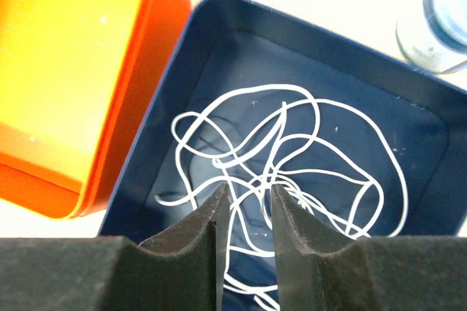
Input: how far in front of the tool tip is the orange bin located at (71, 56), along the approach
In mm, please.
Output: 127
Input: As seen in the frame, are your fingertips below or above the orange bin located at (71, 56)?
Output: below
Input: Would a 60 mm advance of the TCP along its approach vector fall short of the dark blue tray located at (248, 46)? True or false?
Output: true
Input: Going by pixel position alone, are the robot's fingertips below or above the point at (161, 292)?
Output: above
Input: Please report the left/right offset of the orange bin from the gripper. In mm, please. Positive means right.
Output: -148
